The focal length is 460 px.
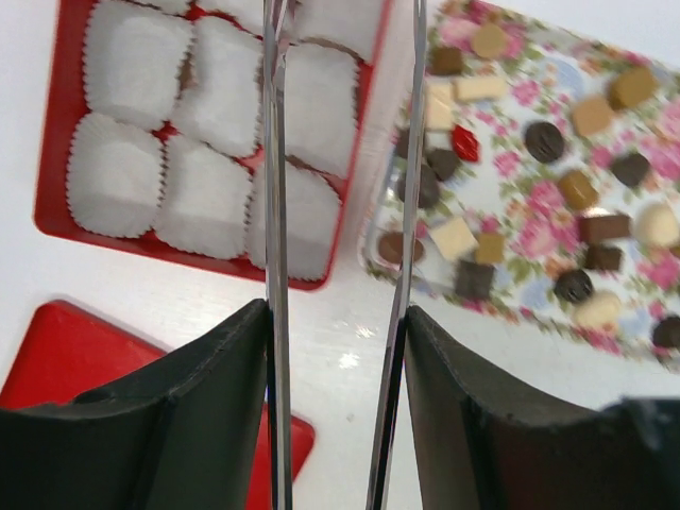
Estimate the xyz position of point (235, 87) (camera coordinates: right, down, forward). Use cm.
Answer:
(-7.6, -12.2, 33.9)

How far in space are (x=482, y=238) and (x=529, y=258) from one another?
4.9 centimetres

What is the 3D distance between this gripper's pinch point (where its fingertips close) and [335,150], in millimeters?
222

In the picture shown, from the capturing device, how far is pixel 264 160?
344 mm

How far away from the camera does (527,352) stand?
14.65 inches

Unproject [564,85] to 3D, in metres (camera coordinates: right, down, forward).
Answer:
(0.168, -0.126, 0.338)

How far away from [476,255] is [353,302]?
0.338 ft

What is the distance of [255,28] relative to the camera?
0.327 metres

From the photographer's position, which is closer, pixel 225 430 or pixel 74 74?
pixel 225 430

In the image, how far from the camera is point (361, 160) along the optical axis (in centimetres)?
34.5

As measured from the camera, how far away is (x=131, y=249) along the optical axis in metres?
0.326

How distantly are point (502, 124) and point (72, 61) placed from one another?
0.995 feet

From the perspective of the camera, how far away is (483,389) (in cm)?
7.9

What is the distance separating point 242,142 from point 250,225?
0.205ft

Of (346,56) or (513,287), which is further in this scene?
(513,287)

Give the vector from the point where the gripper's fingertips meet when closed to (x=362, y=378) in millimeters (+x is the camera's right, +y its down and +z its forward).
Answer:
(20, 84, 230)

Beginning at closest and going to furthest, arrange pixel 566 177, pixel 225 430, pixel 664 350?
pixel 225 430, pixel 566 177, pixel 664 350

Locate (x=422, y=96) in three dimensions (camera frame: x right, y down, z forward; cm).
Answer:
(5.9, -11.4, 33.0)

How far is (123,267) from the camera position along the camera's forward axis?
37.2 cm

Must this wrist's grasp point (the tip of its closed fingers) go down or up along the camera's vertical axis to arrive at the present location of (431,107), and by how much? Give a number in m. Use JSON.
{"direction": "up", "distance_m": 0.125}

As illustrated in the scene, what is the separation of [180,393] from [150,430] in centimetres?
1.4

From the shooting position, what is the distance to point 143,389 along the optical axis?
0.254 feet

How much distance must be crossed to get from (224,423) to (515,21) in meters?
0.343

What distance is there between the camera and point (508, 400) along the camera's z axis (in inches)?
2.84

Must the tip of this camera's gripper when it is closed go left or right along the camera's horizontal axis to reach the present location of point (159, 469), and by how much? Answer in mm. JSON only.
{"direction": "left", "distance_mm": 24}

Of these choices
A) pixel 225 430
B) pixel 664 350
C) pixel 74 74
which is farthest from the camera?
pixel 664 350

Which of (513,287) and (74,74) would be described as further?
(513,287)
